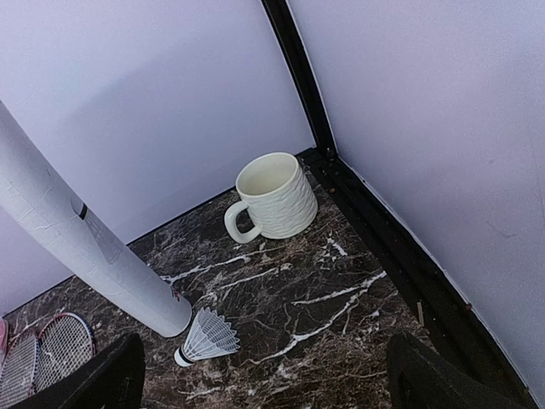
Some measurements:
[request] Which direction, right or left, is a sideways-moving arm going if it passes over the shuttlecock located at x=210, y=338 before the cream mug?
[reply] Right.
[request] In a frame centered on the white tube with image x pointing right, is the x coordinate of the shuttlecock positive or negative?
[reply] Positive.
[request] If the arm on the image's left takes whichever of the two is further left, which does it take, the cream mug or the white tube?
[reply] The white tube.
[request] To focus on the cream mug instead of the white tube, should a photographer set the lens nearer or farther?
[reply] Farther.
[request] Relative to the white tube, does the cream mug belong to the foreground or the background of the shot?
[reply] The background.
